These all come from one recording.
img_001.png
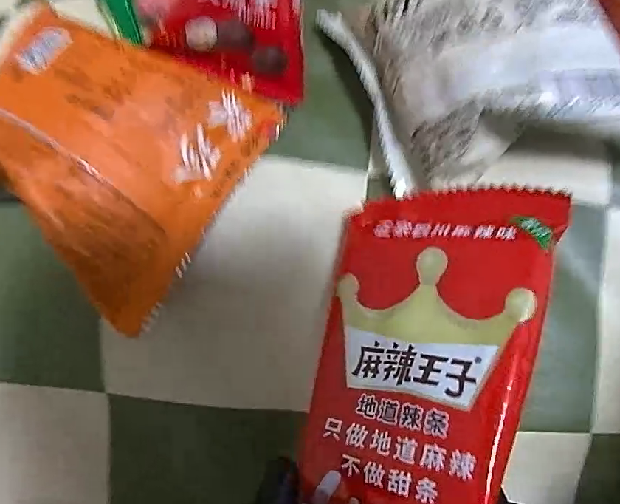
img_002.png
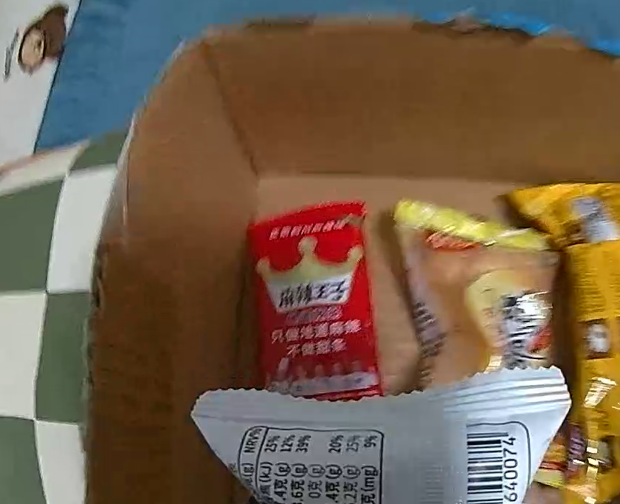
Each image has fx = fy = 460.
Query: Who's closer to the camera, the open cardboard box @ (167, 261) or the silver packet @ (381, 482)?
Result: The silver packet.
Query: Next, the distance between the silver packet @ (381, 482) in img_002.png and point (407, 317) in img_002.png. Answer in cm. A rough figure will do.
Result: 13 cm.
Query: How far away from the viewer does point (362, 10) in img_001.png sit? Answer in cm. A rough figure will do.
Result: 15 cm.
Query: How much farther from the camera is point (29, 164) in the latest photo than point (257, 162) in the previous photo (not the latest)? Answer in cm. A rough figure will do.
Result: 12 cm.
